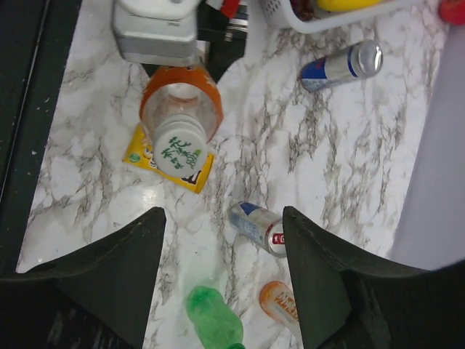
Query: Sweeping upward from the bottom border of the picture, would the green bottle at column 219, row 326 be reached before the white cap at column 179, row 138?
(A) yes
(B) no
Result: (A)
Query: If pixel rows were numbered from the bottom of the photo upward, which of the white cap at column 179, row 138 or the green bottle at column 219, row 326 would sit on a lower-numbered row?
(A) the green bottle
(B) the white cap
Result: (A)
